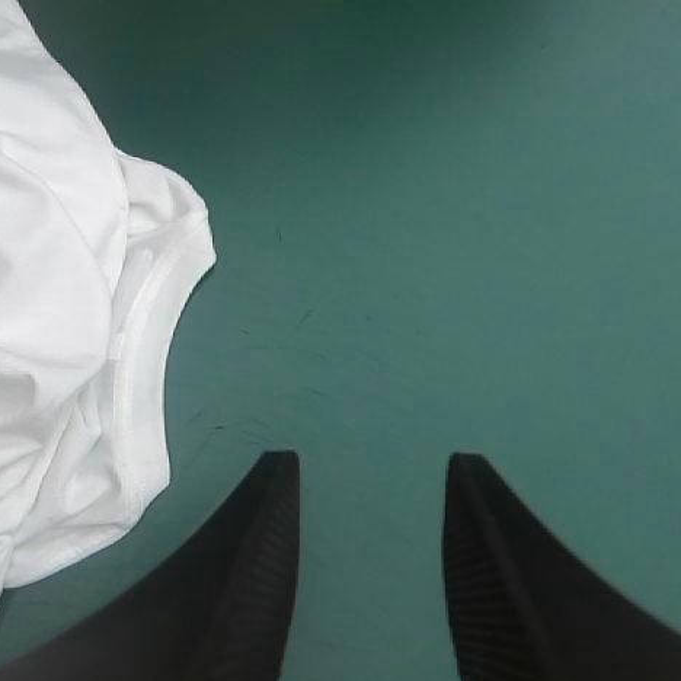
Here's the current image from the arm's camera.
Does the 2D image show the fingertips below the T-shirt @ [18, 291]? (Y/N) Y
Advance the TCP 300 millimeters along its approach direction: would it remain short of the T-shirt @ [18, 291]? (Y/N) N
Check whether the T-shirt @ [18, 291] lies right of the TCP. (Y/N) N
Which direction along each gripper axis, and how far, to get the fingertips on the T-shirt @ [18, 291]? 167 millimeters left; 38 millimeters down; 222 millimeters forward
